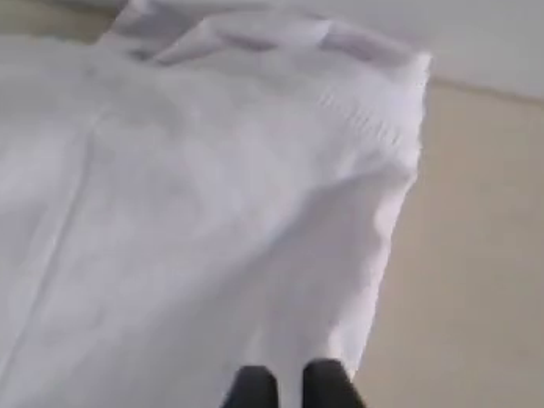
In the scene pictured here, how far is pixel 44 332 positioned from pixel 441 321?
154 mm

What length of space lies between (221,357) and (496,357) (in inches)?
4.40

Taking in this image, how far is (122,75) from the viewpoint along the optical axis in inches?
11.40

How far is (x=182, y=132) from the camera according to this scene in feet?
0.920

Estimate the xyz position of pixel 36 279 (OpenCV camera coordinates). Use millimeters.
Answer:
(-87, 28, 289)

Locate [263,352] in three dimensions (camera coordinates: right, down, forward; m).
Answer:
(-0.003, 0.053, 0.272)

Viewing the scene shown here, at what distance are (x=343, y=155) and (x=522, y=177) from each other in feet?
0.296

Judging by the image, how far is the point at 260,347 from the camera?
273 mm

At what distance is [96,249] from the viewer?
0.289m

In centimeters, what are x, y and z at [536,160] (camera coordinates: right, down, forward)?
(11.2, -1.8, 32.3)

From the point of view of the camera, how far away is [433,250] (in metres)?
0.315

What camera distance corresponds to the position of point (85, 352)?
11.25 inches

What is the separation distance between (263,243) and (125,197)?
5.4 centimetres

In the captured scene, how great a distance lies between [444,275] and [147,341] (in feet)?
0.399

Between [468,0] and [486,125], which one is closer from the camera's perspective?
[468,0]

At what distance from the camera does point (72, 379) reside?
28.3 centimetres

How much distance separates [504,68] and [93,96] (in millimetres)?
161

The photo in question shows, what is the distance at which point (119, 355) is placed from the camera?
285mm

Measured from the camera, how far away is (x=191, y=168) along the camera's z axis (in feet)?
0.923
